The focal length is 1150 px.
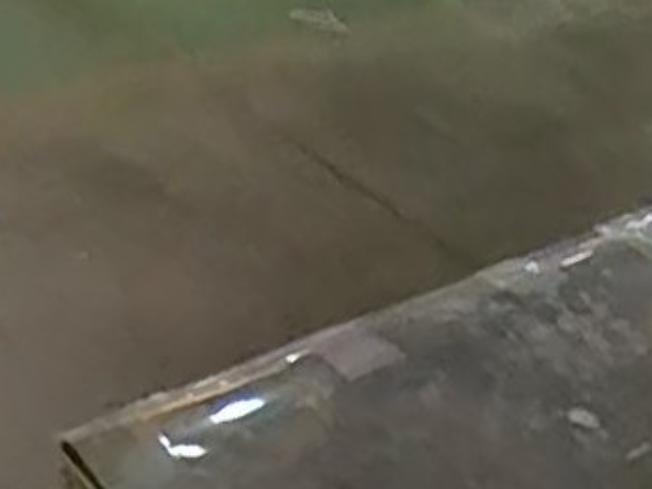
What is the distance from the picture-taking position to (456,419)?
77.8 centimetres

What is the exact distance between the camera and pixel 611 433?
30.02 inches

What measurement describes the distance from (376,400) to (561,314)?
0.564 ft

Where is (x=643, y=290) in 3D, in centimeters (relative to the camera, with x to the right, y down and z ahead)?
(25.3, 3.6, 90.3)

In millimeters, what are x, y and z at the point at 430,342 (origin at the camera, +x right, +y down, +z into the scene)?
(79, 74, 859)

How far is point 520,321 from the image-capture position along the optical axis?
2.868 ft

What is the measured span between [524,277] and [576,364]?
0.363 feet

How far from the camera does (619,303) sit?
89.0 cm

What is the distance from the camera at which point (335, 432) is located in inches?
30.24

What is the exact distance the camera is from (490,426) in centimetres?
77.0

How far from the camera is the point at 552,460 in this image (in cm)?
73.7

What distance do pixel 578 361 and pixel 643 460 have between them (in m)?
0.110

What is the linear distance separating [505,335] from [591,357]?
67mm

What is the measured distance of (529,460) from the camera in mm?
740

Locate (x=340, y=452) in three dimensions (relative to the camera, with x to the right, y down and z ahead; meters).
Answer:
(0.010, 0.137, 0.750)

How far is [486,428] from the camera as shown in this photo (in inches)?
30.24
